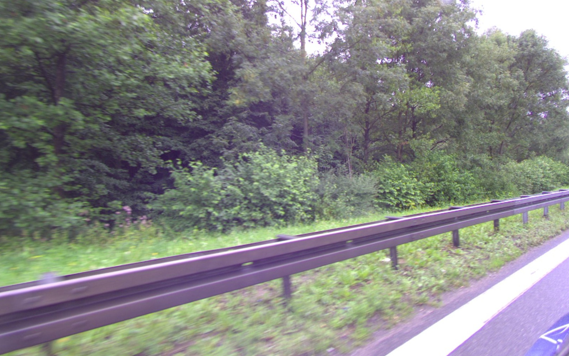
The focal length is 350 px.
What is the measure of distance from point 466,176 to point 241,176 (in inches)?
499

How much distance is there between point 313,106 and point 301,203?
349cm

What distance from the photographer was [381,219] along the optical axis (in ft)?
32.6

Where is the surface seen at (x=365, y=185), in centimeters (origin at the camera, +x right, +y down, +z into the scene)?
(283, 27, 1252)

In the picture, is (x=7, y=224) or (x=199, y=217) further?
(x=199, y=217)

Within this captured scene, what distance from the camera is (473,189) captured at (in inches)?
762

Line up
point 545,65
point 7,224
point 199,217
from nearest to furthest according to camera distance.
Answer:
point 7,224 → point 199,217 → point 545,65

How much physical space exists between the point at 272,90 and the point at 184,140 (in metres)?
13.5

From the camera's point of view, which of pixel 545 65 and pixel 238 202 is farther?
pixel 545 65

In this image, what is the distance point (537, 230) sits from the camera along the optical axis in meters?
7.72

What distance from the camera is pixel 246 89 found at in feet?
36.6

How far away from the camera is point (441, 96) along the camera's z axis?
15824 mm

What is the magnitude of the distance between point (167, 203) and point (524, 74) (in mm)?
20575

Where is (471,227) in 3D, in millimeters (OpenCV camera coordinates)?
(4007, 1022, 7794)

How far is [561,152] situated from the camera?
3333 centimetres

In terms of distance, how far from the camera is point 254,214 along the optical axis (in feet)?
31.4

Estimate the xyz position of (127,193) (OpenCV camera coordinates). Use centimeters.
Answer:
(-979, 95, 2160)

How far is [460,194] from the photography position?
17583 millimetres

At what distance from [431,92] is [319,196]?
7.39 meters

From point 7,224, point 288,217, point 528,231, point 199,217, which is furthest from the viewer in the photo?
point 288,217

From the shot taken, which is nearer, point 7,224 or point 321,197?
point 7,224

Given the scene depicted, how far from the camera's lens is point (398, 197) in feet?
47.2

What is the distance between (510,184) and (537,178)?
6.59 meters
